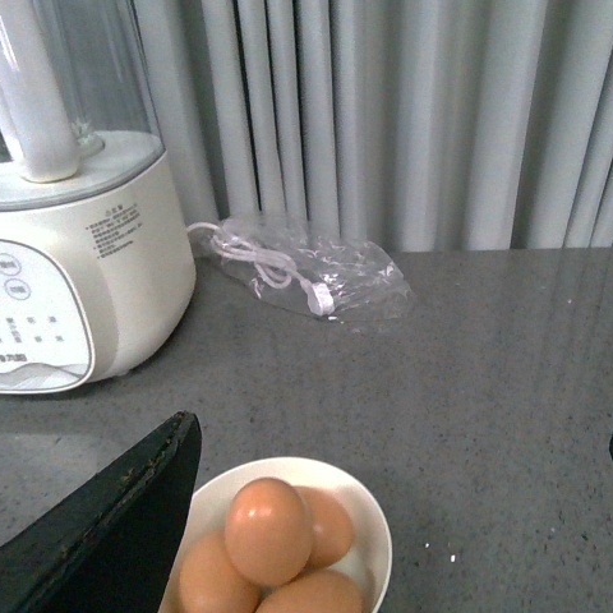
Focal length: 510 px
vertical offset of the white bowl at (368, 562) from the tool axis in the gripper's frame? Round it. 7 inches down
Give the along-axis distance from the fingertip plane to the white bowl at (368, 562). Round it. 3 inches
